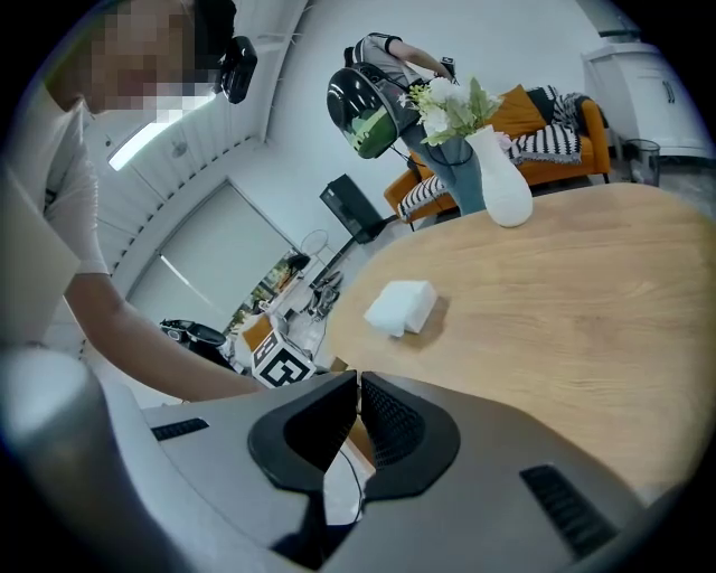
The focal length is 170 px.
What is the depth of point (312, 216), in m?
2.885
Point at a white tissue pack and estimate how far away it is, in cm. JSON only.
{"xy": [401, 306], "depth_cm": 27.5}
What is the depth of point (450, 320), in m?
0.257
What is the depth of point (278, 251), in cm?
276.4
